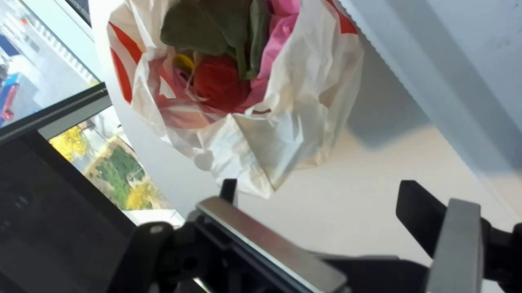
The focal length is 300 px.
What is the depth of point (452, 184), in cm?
40.3
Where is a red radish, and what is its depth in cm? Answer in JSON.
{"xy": [220, 81], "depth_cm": 38.3}
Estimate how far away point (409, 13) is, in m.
0.207
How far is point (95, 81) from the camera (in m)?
1.522
